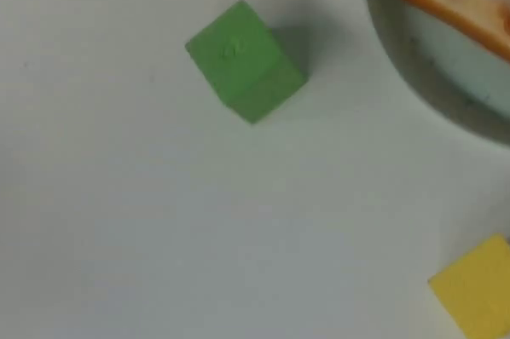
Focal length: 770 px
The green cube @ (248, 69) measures 4.7 centimeters across.
